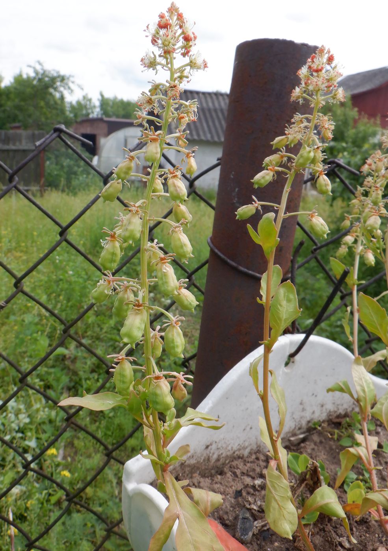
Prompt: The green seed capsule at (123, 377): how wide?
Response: 0.008 m

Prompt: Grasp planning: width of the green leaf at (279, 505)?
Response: 0.013 m

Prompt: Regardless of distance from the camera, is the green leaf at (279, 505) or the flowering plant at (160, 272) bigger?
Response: the flowering plant

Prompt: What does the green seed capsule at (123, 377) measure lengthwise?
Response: 0.014 m

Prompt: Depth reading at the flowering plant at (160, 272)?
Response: 0.246 m

